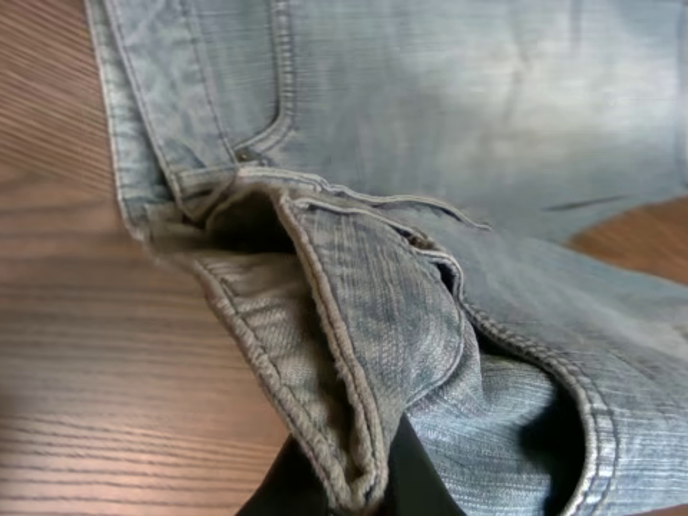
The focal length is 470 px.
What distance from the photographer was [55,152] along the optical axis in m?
0.235

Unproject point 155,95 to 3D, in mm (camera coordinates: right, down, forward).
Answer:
(-100, -87, 250)

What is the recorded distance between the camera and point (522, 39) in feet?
1.163

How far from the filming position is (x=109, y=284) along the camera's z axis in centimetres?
25.4

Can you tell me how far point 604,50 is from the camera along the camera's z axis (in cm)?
39.6

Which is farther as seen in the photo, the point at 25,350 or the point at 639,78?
the point at 639,78

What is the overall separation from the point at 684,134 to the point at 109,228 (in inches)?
21.06

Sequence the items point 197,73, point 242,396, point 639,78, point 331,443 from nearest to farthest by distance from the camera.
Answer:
point 331,443, point 197,73, point 242,396, point 639,78

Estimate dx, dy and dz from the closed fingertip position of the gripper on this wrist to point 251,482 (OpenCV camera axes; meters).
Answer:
(-0.063, 0.115, 0.214)

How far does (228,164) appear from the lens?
0.273 m

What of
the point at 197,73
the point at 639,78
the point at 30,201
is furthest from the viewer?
the point at 639,78

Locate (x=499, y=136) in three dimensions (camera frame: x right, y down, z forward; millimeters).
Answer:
(123, -95, 363)

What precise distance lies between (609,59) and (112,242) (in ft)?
1.384

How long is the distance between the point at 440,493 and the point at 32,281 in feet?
0.815

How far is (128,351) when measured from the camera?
0.264 metres

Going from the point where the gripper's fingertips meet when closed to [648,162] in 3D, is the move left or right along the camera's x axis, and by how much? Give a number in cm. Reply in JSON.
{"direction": "right", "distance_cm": 29.9}

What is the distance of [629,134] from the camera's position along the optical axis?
42.8 centimetres

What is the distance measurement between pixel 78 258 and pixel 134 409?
9.2cm

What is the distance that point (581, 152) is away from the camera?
1.326ft

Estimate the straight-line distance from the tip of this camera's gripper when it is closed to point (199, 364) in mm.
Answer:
210

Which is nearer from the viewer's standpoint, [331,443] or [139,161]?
[331,443]

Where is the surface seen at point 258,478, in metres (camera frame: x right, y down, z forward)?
(-0.057, 0.147, 0.311)

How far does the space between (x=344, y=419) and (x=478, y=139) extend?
319mm

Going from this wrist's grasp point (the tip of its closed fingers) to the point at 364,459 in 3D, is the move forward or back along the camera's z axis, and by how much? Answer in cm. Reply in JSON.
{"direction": "back", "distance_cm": 2.9}

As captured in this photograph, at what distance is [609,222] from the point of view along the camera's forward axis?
1.428 feet

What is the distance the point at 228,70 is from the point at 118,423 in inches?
8.32

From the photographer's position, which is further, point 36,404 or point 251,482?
point 251,482
